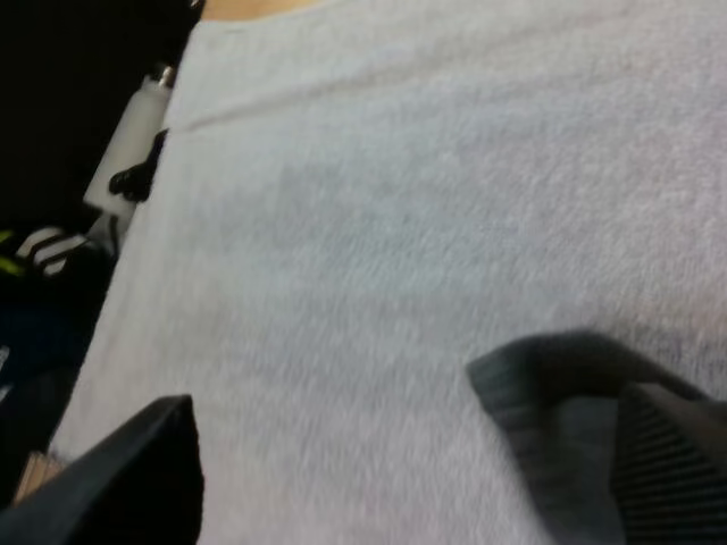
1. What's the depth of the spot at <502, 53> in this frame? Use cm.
Somewhere near 40.4 cm.
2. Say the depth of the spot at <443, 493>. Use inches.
Roughly 13.2 in.
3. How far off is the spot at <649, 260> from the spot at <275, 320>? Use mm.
229 mm or so.
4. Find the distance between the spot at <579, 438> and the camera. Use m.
Looks like 0.295 m.
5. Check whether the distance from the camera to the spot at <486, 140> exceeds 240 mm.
yep
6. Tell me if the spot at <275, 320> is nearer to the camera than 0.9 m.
yep
